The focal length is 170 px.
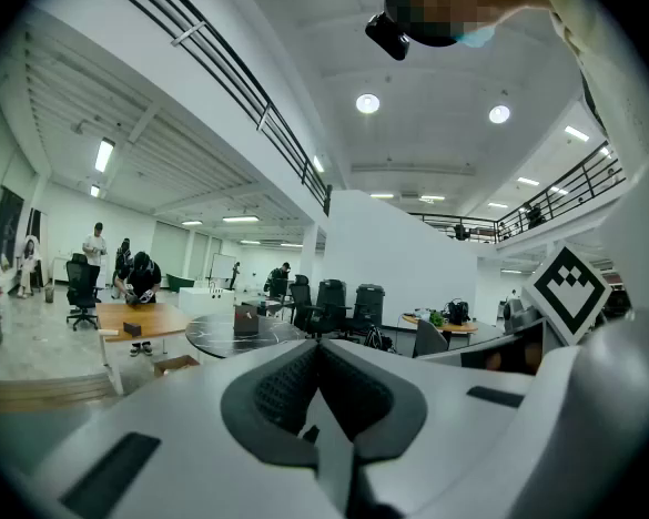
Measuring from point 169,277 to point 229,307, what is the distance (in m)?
2.694

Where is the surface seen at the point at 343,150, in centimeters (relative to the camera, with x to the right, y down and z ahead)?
(77.1, -430.7, 591.3)

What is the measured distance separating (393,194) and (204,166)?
870.4 cm

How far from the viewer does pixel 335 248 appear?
15.177 ft

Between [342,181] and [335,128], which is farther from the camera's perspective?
[342,181]

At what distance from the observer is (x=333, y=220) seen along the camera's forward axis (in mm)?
4774

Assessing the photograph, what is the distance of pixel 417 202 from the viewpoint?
8770mm

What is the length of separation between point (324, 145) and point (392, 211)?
296.1cm

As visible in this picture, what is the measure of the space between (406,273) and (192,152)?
4966 millimetres

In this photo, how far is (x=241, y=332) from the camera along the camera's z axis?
0.996 m

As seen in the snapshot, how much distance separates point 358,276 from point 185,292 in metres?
4.584

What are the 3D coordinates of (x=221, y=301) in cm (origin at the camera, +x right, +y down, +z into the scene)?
(-301.5, 123.2, 436.2)

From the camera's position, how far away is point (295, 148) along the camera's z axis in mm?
3189

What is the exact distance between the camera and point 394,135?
16.339 feet

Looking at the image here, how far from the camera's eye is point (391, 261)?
419.1 centimetres

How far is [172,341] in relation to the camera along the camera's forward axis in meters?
2.027

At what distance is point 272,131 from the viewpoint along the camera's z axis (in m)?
2.227

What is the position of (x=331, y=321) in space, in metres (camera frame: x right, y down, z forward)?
(0.111, 0.997, 2.622)

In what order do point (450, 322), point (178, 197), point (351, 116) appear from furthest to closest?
point (351, 116) → point (178, 197) → point (450, 322)

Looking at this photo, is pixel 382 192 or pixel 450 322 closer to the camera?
pixel 450 322

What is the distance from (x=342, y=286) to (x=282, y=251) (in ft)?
11.112

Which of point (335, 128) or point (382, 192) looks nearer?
point (335, 128)

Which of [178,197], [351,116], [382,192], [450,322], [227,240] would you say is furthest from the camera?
[382,192]
